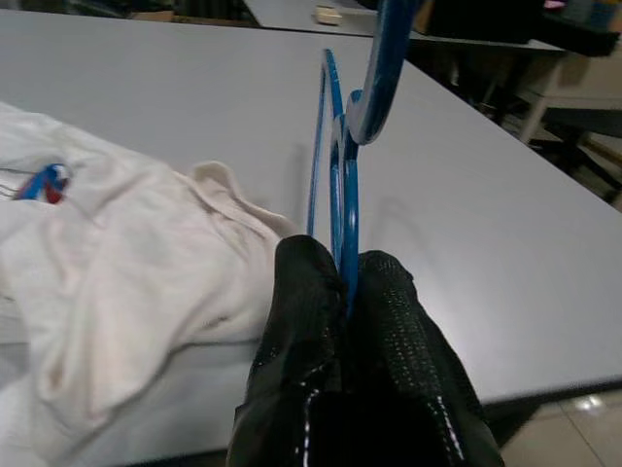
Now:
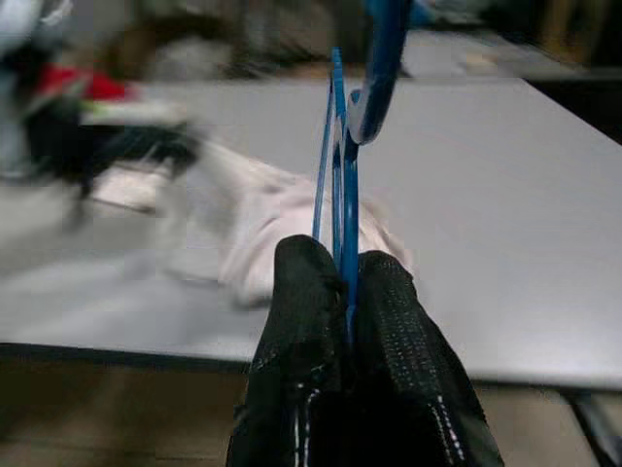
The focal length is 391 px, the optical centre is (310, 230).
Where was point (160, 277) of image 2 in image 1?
out of view
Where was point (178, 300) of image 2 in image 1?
out of view
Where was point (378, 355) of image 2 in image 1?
on the gripper
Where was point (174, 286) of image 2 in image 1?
out of view
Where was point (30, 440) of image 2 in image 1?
out of view
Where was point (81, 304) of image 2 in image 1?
out of view
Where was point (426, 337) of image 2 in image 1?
on the gripper
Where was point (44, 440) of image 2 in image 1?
out of view
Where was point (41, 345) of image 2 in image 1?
out of view
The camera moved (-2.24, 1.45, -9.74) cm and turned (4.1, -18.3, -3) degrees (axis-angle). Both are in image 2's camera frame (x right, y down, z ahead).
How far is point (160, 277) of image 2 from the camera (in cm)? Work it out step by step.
Match in image 1: out of view, so can't triangulate
Depth ≈ 30.3 cm
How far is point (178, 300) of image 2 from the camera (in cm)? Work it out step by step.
Match in image 1: out of view, so can't triangulate
Depth ≈ 28.3 cm
